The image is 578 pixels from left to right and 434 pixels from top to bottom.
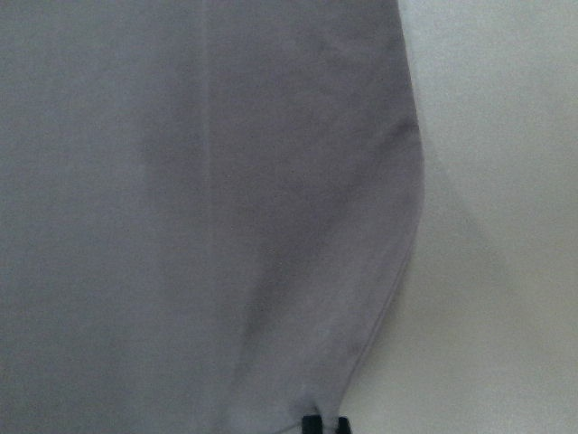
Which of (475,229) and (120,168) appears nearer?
(475,229)

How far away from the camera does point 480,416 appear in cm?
22.0

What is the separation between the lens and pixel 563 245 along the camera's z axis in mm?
216

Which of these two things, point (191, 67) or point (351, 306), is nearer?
point (351, 306)

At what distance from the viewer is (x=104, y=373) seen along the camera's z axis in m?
0.26

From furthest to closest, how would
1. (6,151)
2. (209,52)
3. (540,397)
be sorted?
(6,151) → (209,52) → (540,397)

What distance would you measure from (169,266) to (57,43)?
6.69 inches

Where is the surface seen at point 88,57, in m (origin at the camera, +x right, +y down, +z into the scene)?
(-0.133, -0.104, 0.275)

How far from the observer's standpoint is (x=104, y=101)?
27.1cm

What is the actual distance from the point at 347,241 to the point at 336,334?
0.171 ft

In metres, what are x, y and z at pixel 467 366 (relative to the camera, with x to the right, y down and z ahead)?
(0.095, 0.081, 0.223)

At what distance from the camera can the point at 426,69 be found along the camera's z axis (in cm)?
23.2

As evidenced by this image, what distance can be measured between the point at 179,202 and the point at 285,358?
0.371 ft

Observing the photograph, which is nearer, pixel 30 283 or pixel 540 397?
pixel 540 397

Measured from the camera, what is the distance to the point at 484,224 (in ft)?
0.73

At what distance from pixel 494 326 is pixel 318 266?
0.10 m

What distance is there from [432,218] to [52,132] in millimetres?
248

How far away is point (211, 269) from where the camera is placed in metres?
0.25

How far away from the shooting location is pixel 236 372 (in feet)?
0.81

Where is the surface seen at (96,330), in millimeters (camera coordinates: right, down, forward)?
(-123, 73, 266)

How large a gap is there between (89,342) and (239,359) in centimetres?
10.0

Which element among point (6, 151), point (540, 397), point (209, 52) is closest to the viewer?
point (540, 397)

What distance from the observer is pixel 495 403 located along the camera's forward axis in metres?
0.22
